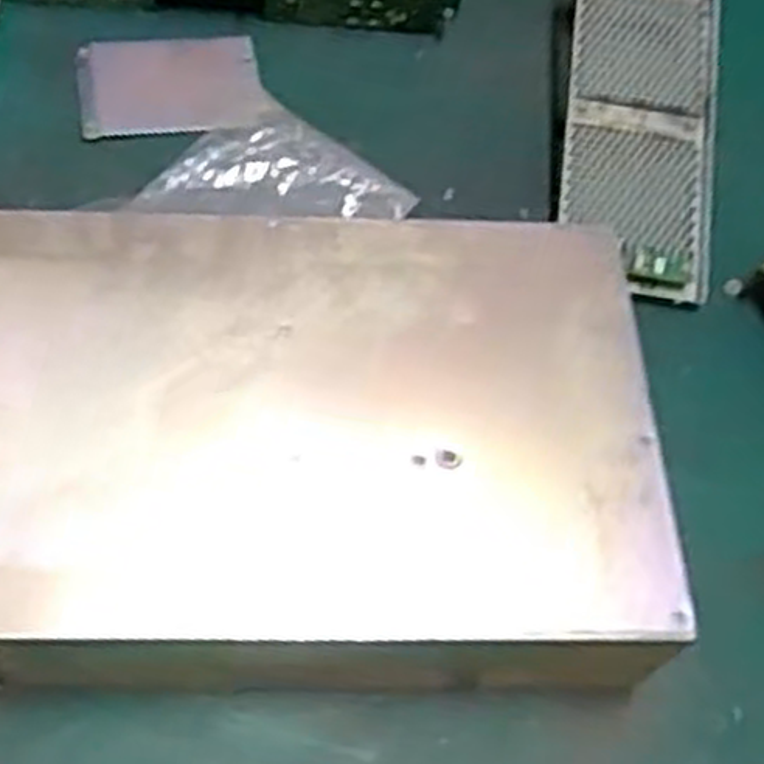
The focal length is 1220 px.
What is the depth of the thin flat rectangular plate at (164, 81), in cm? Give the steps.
Edges: (79, 113), (273, 98)
Physical size ≈ 11.7 cm
Size in pixels = √((273 - 79)² + (113 - 98)²) = 195 px
Distance = focal length · physical size / size in pixels = 1220 · 11.7 / 195 = 73.2 cm
